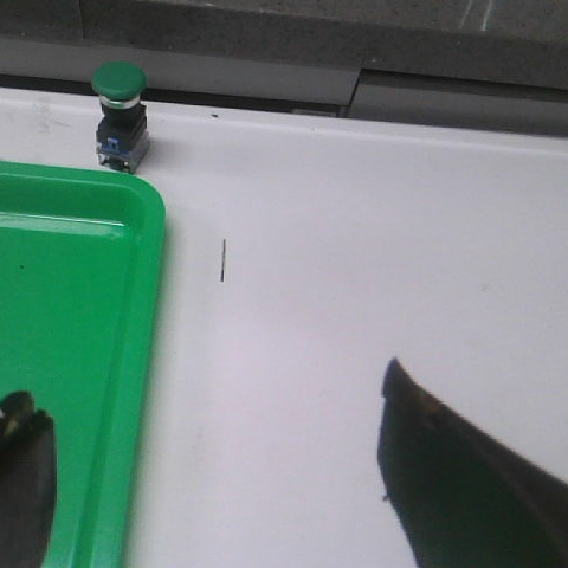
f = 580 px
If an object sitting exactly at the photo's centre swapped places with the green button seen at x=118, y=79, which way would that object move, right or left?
left
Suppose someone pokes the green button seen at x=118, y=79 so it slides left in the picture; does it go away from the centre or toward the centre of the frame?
away from the centre
